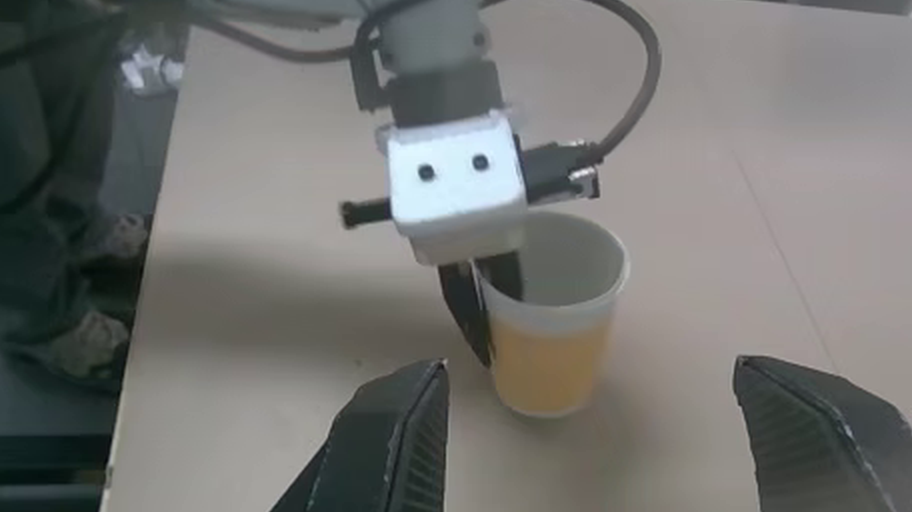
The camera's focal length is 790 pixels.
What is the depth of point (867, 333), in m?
0.492
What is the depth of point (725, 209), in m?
0.541
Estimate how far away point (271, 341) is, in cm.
41.3
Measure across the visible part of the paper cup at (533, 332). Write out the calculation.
True size ≈ 9.7 cm
Edges: (510, 406), (569, 217)
Apparent size = √((569 − 510)² + (406 − 217)²) = 198 px
